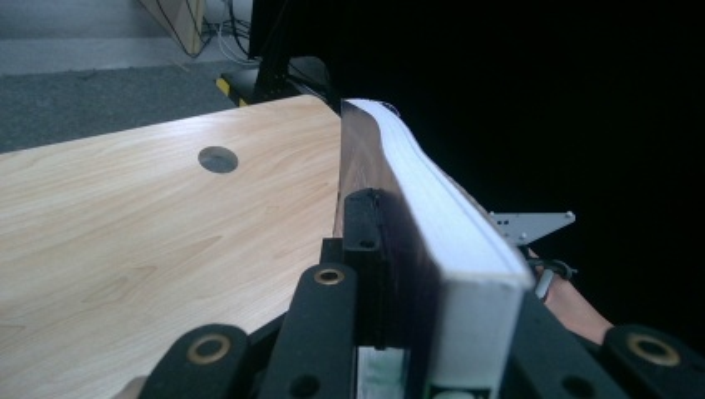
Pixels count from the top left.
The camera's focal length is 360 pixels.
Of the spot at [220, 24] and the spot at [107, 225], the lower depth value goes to the spot at [107, 225].
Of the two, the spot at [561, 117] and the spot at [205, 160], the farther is the spot at [561, 117].
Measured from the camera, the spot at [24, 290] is 11.6 in away.
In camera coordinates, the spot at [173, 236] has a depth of 14.8 in.
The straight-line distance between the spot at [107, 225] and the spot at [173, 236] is 2.4 in.
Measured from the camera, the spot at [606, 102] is 37.1 in away.
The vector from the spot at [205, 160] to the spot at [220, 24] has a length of 67.0 in.
